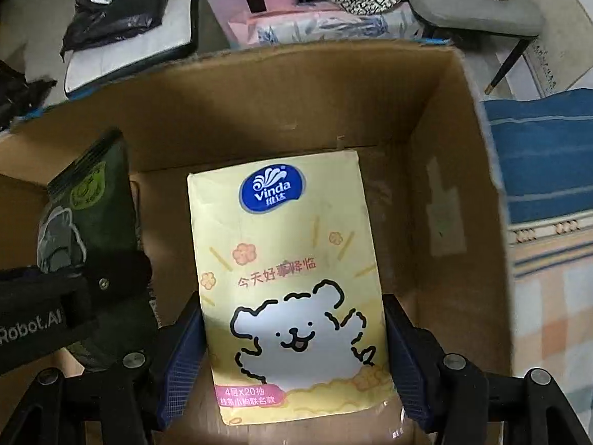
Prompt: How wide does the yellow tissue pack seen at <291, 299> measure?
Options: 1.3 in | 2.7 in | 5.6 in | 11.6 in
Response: 2.7 in

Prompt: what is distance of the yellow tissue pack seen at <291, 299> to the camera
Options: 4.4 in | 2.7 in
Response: 4.4 in

